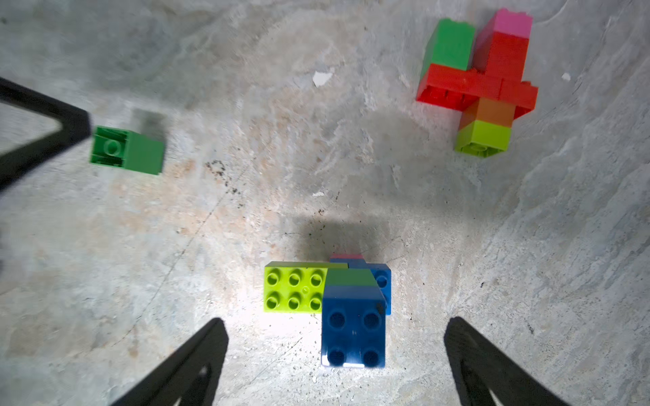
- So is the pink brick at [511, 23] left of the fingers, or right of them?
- My answer: right.
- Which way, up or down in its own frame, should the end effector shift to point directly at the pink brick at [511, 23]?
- Go up.
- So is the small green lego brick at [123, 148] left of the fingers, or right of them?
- My answer: left.
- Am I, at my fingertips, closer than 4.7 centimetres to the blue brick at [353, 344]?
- Yes.
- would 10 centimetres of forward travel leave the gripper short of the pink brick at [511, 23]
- Yes.
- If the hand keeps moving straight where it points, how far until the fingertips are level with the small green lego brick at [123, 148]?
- Roughly 135 millimetres ahead of the tips.
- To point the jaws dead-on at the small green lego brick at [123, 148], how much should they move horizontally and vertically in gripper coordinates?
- You'd move 186 millimetres left and 37 millimetres up.
